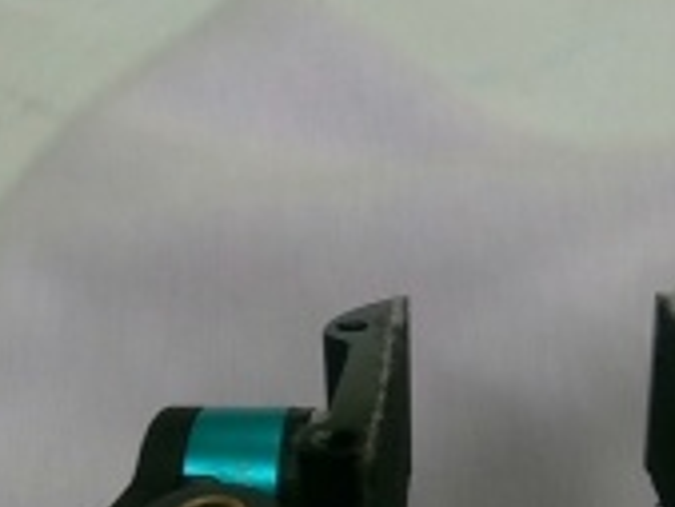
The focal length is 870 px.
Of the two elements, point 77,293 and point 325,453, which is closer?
point 325,453

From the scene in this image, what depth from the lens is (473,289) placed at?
0.634 ft

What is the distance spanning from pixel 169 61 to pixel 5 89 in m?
0.045

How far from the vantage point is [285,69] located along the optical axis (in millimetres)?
246

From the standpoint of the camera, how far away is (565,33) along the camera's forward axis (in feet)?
0.792

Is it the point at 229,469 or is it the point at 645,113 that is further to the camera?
the point at 645,113

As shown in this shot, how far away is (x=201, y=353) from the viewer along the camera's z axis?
19.3 centimetres

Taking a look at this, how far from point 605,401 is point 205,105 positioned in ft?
0.434

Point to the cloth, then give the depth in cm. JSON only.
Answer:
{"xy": [197, 261], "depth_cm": 20.9}

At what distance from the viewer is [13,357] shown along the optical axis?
0.200 m

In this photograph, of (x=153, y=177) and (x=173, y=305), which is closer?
(x=173, y=305)

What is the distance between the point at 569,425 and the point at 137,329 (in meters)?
0.097

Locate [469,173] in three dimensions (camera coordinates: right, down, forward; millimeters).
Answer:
(33, -19, 215)

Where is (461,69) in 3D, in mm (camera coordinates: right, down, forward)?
(34, -49, 238)

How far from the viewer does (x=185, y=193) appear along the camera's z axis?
22.3cm

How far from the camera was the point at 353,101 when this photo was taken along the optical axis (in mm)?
235

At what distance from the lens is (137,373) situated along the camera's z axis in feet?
0.631
